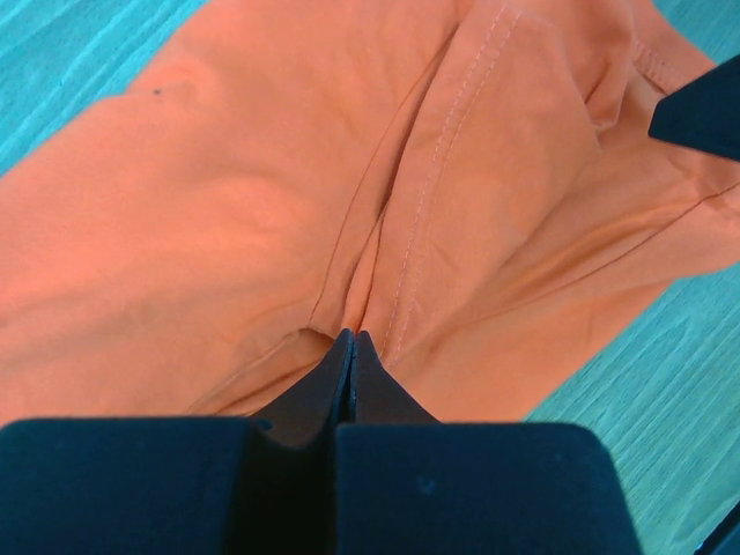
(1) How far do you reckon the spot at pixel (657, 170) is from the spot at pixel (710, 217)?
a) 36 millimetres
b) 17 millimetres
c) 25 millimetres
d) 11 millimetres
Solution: a
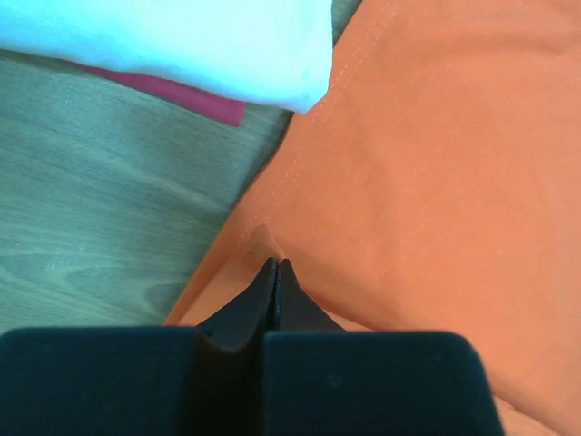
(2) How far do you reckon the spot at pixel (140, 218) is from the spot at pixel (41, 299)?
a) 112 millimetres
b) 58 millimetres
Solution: b
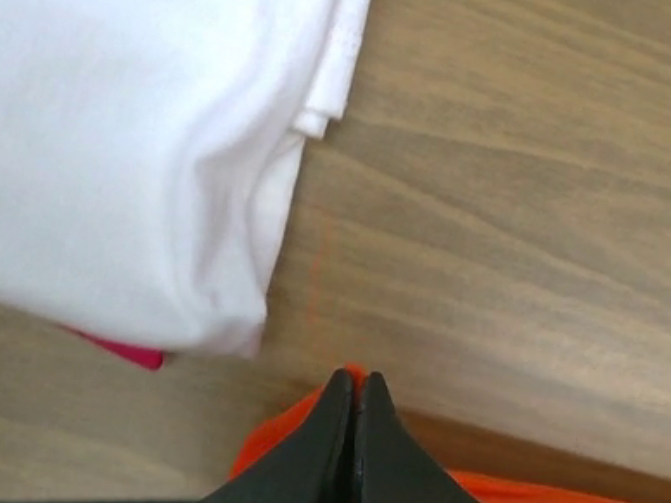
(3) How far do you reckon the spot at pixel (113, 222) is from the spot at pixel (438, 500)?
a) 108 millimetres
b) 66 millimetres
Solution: a
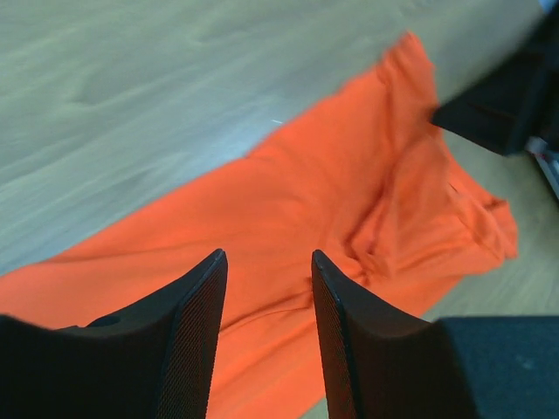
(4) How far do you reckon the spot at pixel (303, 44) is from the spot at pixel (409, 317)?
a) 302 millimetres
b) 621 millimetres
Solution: a
